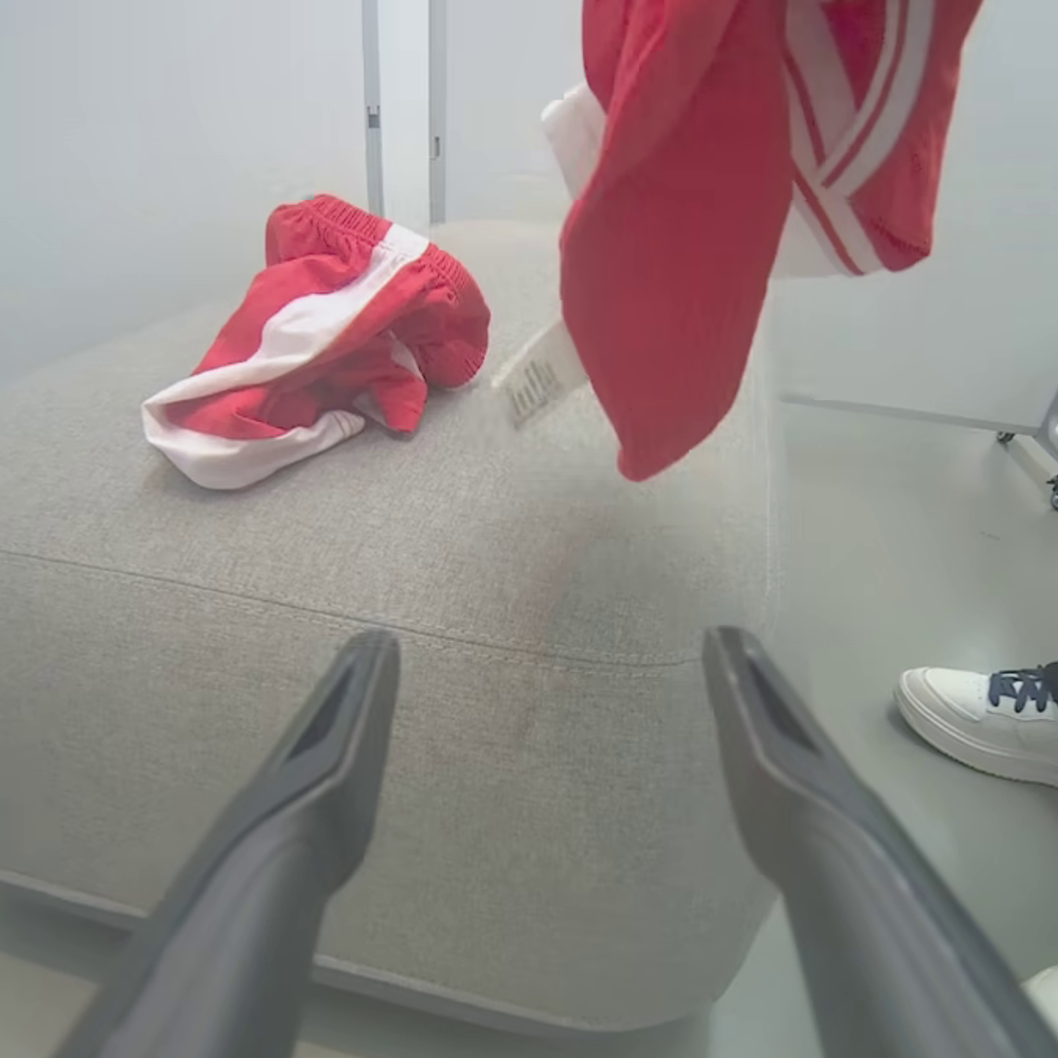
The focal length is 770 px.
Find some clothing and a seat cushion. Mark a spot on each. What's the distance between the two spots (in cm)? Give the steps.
Clothing: at (358, 322), depth: about 35.8 cm
Seat cushion: at (82, 614), depth: about 33.2 cm
Offset across the image: about 17.8 cm
Depth offset = 35.8 - 33.2 = 2.6 cm
Total distance = sqrt(offset across the image^2 + depth offset^2) = sqrt(17.8^2 + 2.6^2) = 18.0 cm
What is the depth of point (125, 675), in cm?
33.1
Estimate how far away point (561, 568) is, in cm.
33.5
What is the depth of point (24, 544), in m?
0.344
